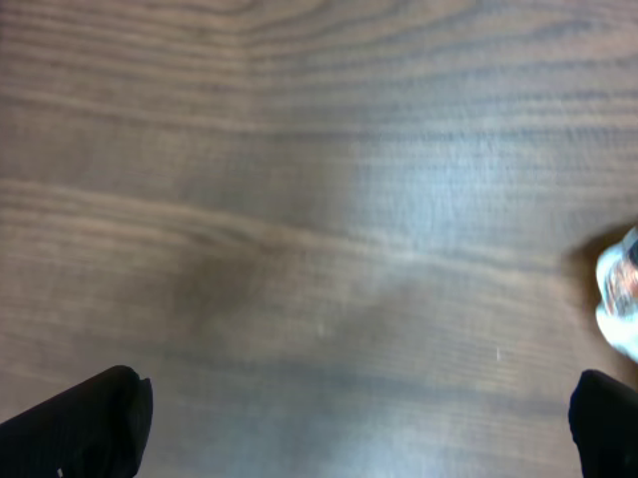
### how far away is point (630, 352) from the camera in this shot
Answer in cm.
19 centimeters

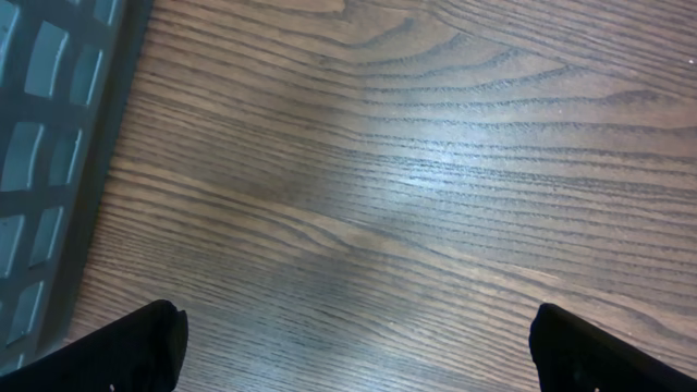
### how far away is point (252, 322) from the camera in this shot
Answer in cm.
21 centimeters

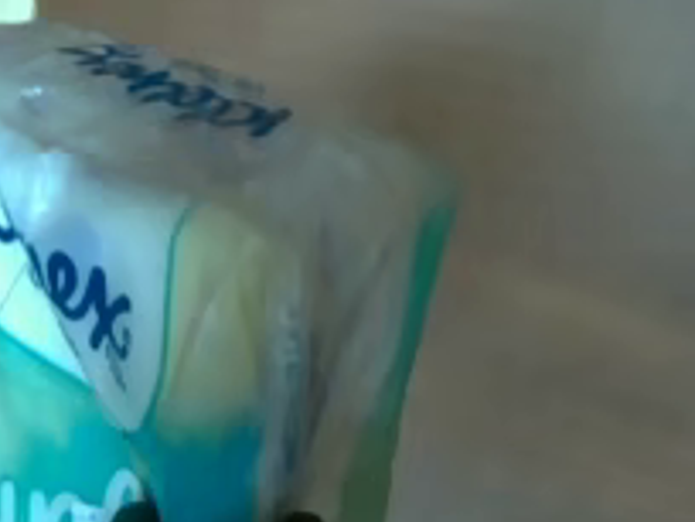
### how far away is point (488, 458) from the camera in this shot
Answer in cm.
28 centimeters

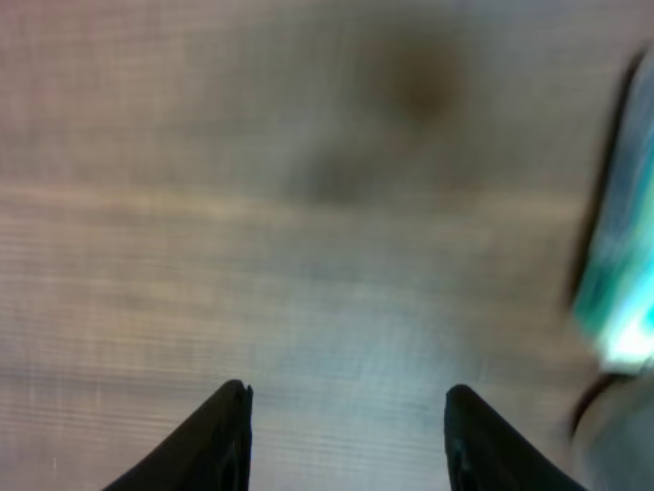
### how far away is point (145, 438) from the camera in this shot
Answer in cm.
18 centimeters

